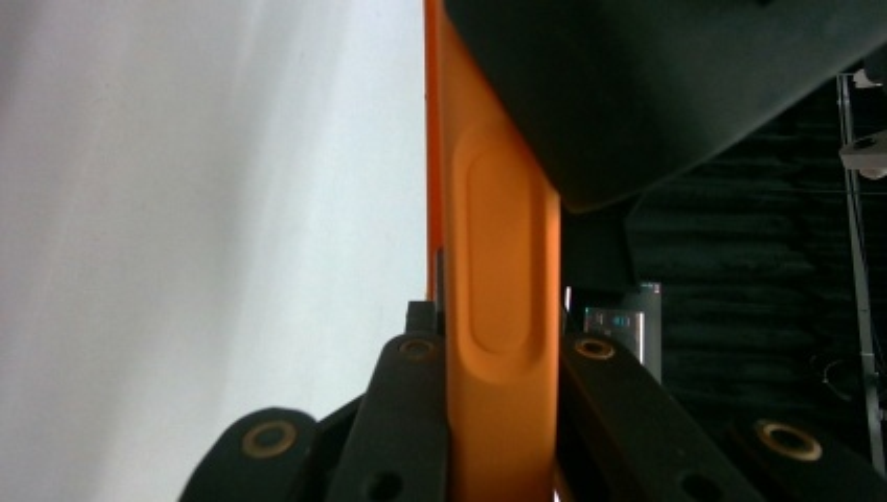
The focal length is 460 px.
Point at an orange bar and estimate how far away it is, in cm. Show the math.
Position in the image: (501, 197)
Endpoints: (448, 253), (557, 246)
Span in pixels = sqrt((557 - 448)^2 + (253 - 246)^2) = 109 px
Actual span: about 1.3 cm
Depth = focal length * actual span / span in pixels = 460 * 1.3 / 109 = 5.5 cm
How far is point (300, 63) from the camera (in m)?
0.208
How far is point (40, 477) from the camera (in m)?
0.109
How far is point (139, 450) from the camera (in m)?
0.136
